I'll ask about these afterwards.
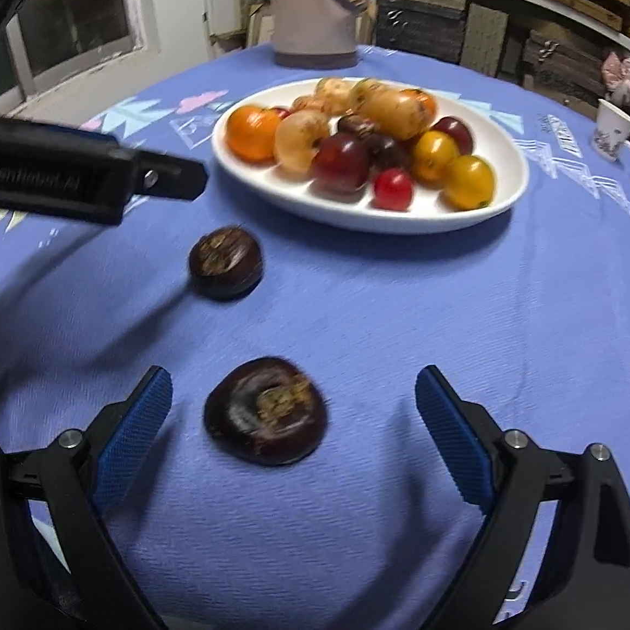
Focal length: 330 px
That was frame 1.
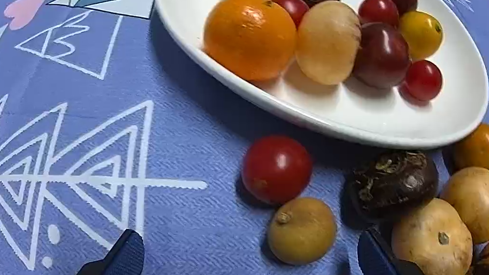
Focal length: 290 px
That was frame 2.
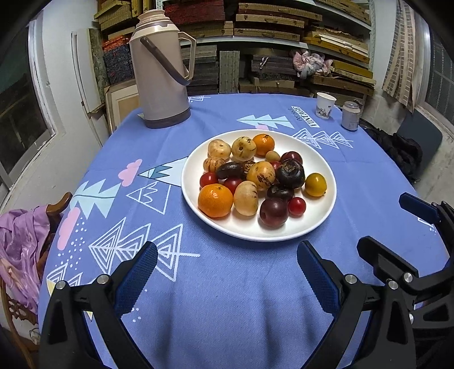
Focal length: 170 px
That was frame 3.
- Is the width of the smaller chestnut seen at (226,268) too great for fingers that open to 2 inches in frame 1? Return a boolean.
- False
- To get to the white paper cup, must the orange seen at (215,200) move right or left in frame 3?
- Right
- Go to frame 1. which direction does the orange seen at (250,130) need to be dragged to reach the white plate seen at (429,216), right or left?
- Right
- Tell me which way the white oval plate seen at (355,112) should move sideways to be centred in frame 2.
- Left
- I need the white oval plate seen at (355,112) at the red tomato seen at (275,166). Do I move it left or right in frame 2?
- Left
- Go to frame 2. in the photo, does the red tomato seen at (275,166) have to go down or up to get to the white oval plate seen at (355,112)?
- Up
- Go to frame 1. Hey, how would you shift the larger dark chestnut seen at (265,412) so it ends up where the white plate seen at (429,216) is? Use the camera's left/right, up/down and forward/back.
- Right by 3.1 inches / up by 3.2 inches / forward by 1.7 inches
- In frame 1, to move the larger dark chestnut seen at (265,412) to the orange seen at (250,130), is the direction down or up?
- Up
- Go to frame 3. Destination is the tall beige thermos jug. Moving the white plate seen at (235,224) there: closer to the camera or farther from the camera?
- Farther
